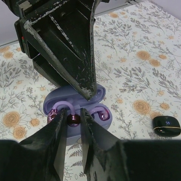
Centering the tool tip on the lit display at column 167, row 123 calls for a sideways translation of 0.19 meters right.
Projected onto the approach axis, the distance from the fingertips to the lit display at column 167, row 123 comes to 0.08 meters.
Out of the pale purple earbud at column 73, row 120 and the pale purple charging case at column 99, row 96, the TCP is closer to the pale purple earbud.
